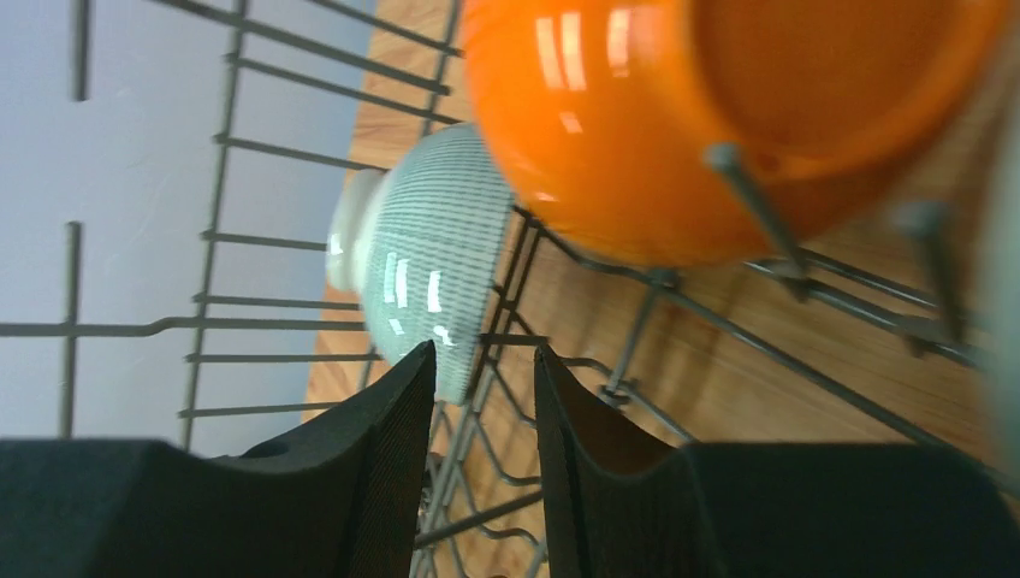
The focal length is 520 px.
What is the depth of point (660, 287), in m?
0.18
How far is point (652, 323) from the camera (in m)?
0.23
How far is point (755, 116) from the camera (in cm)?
8.4
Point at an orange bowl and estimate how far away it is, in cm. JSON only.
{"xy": [614, 84], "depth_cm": 9.0}
